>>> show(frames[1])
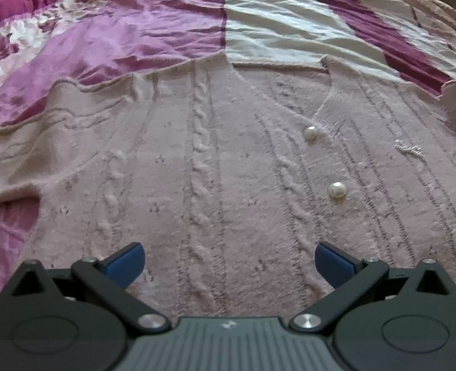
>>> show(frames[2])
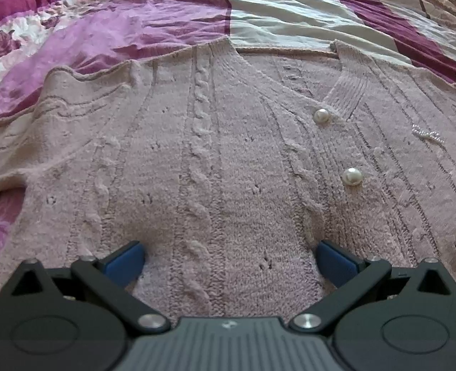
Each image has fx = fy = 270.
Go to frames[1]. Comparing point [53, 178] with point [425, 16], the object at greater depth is point [425, 16].
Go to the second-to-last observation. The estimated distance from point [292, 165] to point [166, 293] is 138 mm.
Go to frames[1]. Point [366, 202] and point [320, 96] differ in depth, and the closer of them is point [366, 202].
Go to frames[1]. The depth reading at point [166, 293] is 146 mm.
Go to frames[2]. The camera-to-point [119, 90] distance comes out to 256 mm.
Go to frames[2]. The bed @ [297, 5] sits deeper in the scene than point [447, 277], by 430 mm.
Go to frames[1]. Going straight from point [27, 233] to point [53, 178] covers 51 mm.
